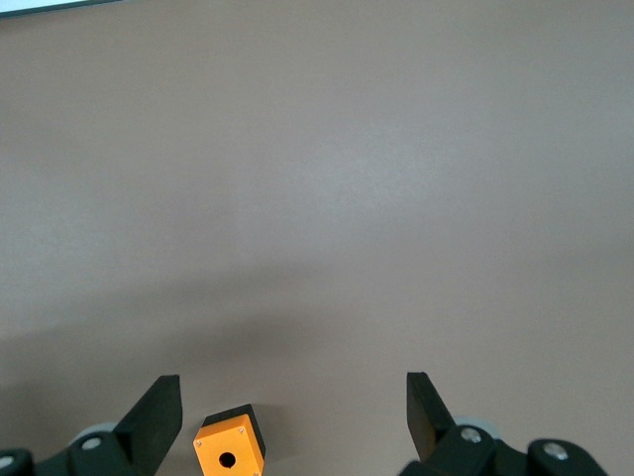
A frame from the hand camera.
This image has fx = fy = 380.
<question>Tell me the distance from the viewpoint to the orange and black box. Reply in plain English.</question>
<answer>0.507 meters.</answer>
